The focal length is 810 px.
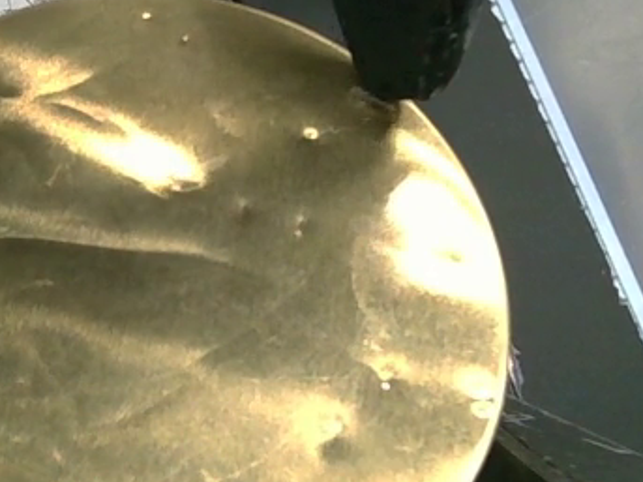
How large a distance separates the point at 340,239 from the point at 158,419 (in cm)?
2.9

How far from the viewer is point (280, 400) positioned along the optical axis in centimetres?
8.3

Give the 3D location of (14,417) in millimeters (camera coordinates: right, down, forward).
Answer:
(-31, 18, 76)

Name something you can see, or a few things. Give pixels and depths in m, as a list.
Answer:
- gold tin [137,349]: 0.082 m

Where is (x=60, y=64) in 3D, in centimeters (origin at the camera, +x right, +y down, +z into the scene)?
(-3.3, -2.2, 9.7)

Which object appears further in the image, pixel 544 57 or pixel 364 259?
pixel 544 57

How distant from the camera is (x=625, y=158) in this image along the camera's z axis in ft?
1.305

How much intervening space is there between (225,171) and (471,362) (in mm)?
34

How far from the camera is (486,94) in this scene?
398 millimetres

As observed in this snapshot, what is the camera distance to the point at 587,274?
1.226 feet

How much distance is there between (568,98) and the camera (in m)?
0.405

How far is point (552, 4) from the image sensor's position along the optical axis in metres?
0.422

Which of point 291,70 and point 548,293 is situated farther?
point 548,293

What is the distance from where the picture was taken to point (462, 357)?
0.089 metres

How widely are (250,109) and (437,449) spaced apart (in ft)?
0.145

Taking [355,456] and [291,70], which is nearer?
[355,456]

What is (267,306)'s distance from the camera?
0.087 metres
